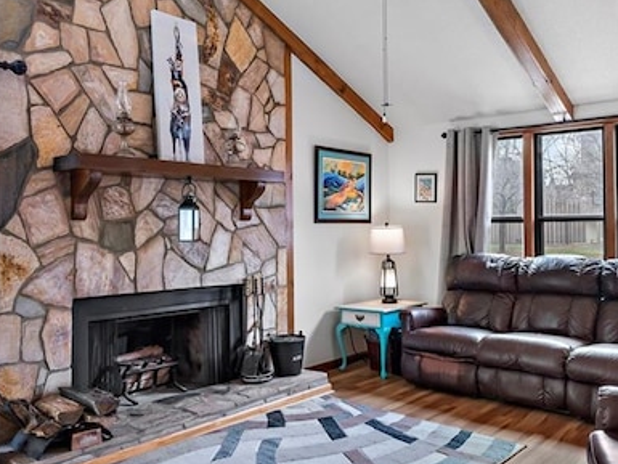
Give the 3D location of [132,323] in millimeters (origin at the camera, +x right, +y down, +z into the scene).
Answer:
(-1238, 641, 4133)

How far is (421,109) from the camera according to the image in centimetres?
563

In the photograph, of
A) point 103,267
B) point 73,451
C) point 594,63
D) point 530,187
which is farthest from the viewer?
point 530,187

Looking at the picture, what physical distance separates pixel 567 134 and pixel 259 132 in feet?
8.97

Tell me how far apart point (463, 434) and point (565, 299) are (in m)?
1.60

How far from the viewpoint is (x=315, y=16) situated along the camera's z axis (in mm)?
4740

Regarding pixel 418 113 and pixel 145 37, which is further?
pixel 418 113

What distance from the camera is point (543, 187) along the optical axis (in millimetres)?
5322

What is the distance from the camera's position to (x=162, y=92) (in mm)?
3989

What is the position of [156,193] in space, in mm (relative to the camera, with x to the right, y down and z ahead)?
(-1032, -261, 3988)

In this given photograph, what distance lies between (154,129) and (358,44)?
1951 mm

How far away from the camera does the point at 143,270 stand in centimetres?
389

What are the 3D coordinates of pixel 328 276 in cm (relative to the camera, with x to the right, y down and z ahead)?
(18, 41, 540)

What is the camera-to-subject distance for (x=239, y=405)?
3865mm

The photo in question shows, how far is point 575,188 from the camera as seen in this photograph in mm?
5160

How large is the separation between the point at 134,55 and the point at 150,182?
0.84 m

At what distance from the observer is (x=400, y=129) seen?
5.97 metres

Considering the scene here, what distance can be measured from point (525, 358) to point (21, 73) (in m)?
3.69

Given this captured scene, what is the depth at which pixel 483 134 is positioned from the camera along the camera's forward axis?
5326 millimetres

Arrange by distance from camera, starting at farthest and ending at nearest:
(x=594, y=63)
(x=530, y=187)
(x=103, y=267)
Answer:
(x=530, y=187), (x=594, y=63), (x=103, y=267)

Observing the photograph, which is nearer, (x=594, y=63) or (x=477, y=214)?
(x=594, y=63)

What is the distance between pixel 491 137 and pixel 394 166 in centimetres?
108

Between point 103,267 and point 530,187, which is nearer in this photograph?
point 103,267
